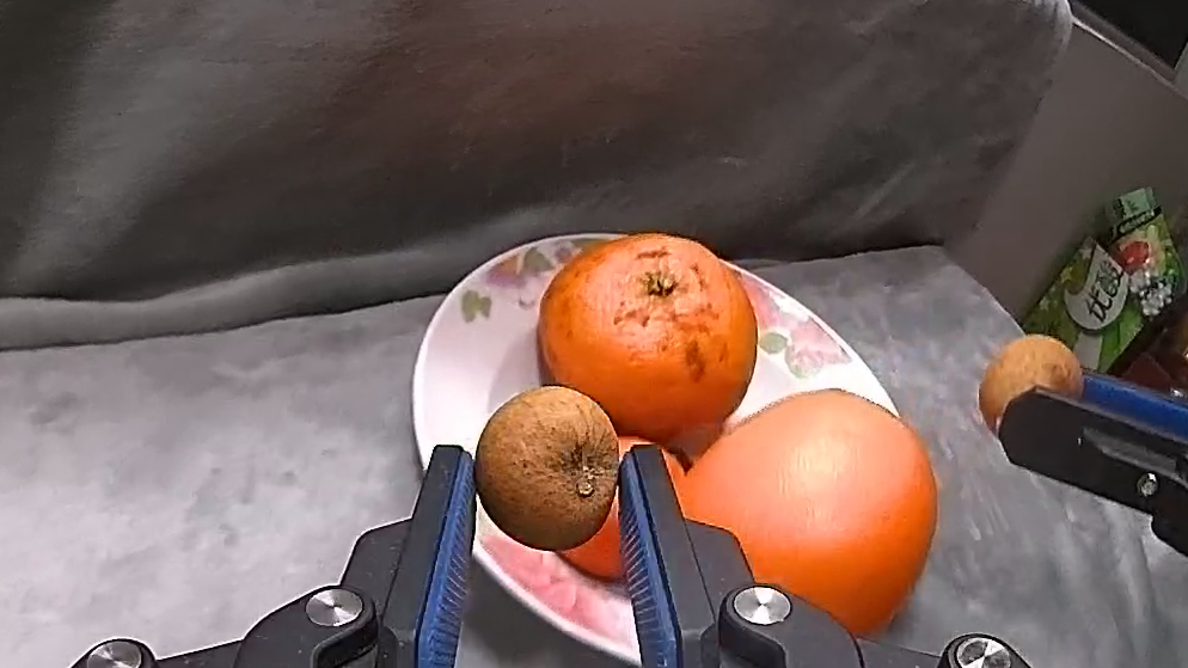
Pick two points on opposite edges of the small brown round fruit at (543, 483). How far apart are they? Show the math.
Real span: about 2.7 cm
Edges: (532, 548), (561, 386)
Apparent span = sqrt((561 - 532)^2 + (548 - 386)^2) = 165 px
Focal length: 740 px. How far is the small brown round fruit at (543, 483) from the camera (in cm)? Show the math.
Distance from the camera = focal length * real span / apparent span = 740 * 2.7 / 165 = 12.1 cm
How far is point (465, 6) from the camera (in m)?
0.21
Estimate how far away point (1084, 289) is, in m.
0.63
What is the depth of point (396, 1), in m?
0.20
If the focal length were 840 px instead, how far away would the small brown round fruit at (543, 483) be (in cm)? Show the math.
Distance from the camera = focal length * real span / apparent span = 840 * 2.7 / 165 = 13.7 cm
